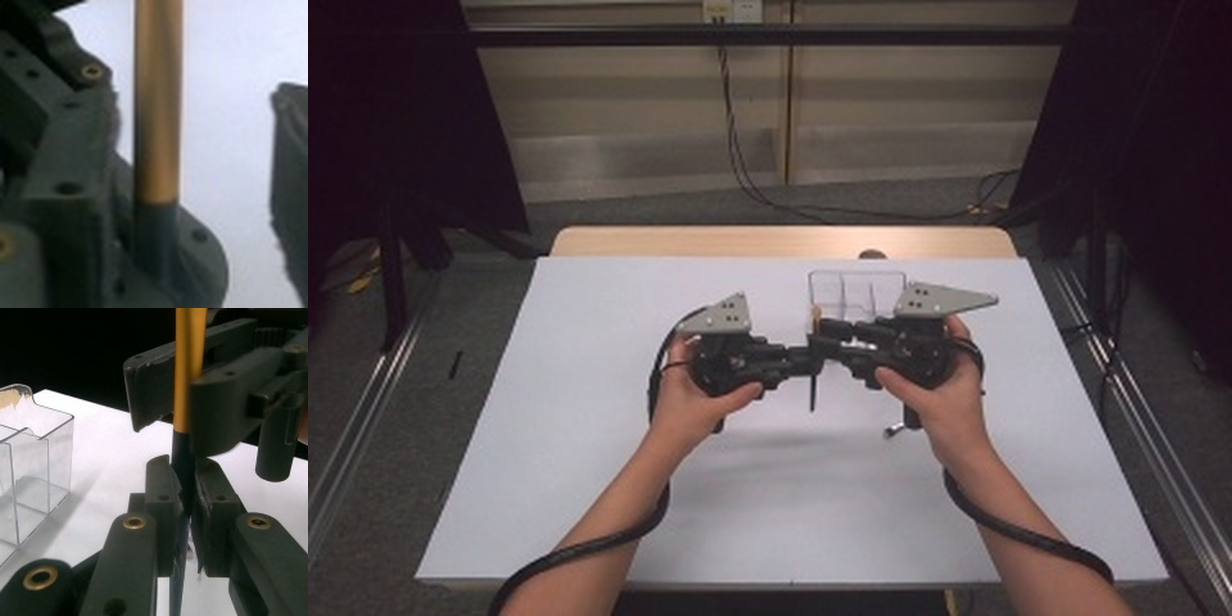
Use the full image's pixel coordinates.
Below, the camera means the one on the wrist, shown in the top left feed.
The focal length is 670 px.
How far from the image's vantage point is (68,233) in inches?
2.82

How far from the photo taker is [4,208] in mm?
125

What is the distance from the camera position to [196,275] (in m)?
0.116

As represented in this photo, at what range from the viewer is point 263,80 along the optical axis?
1.360ft

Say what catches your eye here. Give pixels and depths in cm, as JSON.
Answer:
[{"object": "brush", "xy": [160, 86], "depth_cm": 8.5}]

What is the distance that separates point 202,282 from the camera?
115 millimetres

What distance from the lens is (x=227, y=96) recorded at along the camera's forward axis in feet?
1.330

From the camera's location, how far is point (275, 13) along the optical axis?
47.9 cm

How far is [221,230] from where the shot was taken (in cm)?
31.7
